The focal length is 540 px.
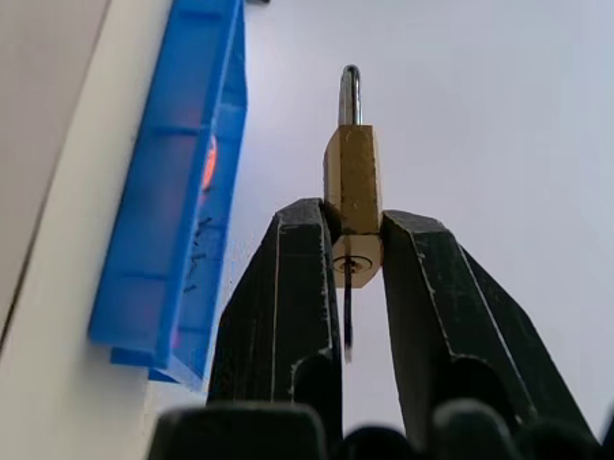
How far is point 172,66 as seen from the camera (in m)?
0.43

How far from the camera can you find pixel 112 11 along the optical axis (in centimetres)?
32.1

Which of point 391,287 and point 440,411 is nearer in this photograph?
point 440,411

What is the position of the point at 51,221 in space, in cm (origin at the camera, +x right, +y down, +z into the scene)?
(-13.4, -0.5, 28.1)

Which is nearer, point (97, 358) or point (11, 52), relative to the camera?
point (11, 52)

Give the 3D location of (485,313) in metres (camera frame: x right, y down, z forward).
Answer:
(0.023, 0.010, 0.068)

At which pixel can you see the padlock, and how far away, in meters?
[351,196], 0.100 meters

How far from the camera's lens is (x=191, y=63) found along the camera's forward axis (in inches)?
16.74

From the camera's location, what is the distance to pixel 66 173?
0.957 ft

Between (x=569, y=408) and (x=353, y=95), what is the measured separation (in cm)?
8.1

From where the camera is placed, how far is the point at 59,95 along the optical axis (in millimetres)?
273

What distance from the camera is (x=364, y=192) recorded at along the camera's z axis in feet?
0.33

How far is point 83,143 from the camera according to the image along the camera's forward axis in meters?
0.31

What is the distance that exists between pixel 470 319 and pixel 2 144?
0.757 feet

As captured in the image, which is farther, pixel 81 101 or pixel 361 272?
pixel 81 101

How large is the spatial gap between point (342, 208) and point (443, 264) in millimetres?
27

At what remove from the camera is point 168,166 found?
0.40 metres

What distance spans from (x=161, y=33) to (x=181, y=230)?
17.8 centimetres
